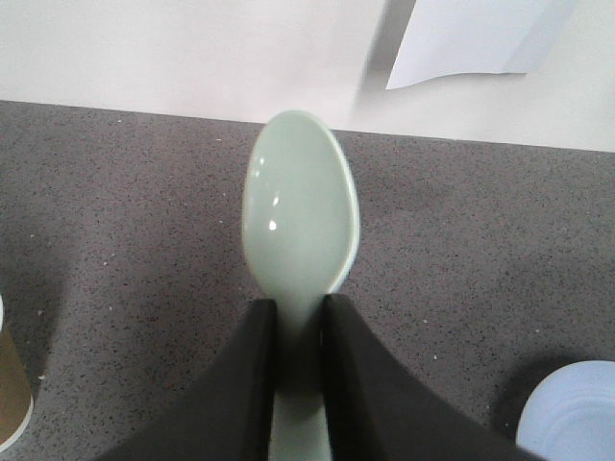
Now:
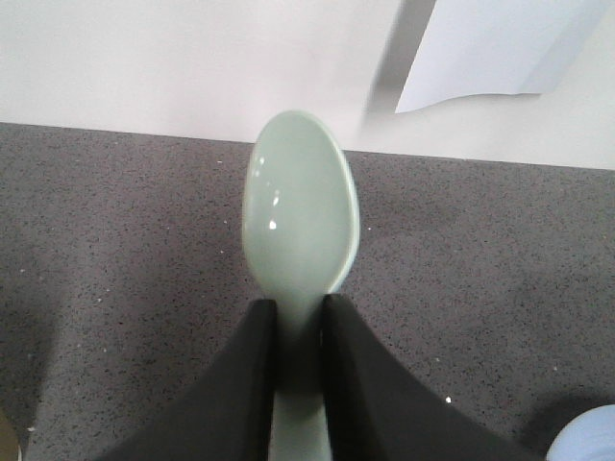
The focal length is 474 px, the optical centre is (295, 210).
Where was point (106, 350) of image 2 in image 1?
[111, 308]
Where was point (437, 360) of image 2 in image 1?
[425, 321]
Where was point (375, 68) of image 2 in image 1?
[367, 48]
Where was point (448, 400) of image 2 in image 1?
[435, 358]
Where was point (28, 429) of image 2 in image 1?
[39, 378]
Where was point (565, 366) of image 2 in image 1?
[547, 329]
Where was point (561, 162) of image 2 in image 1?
[548, 143]
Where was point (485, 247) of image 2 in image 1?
[473, 220]
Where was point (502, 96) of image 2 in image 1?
[489, 76]
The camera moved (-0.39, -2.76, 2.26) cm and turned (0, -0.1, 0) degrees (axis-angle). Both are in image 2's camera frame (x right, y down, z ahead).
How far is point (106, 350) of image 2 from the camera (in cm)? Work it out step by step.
In image 1: (111, 308)
Lens distortion: small
Without the rotation = (111, 308) rotated by (0, 0.1, 0) degrees = (112, 308)
Disparity in y = 308 - 350 = -42 px
Pixels from centre = 308 - 210 = 98 px
Depth = (focal length * move down - pixels from centre * move ahead) / disparity = (474 * (-2.76) - 98 * 2.26) / (-42) = (-1308.24 - 221.48) / (-42) = -1529.72 / (-42) = 36.4 cm
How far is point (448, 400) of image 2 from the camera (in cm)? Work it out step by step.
In image 1: (435, 358)
Lens distortion: small
Without the rotation = (435, 358) rotated by (0, 0.1, 0) degrees = (436, 358)
Disparity in y = 358 - 400 = -42 px
Pixels from centre = 358 - 210 = 148 px
Depth = (focal length * move down - pixels from centre * move ahead) / disparity = (474 * (-2.76) - 148 * 2.26) / (-42) = (-1308.24 - 334.48) / (-42) = -1642.72 / (-42) = 39.1 cm
